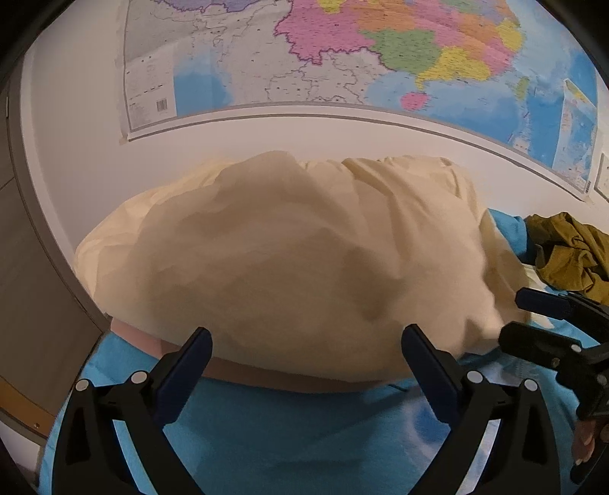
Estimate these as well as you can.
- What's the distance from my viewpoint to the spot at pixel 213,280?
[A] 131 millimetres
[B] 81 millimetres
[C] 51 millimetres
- A
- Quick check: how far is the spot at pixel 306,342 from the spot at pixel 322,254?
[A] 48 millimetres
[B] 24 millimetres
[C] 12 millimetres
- A
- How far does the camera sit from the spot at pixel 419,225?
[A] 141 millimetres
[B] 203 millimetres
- A
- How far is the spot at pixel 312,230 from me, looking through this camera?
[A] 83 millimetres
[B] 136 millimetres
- B
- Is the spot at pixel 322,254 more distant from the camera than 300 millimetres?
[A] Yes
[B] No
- B
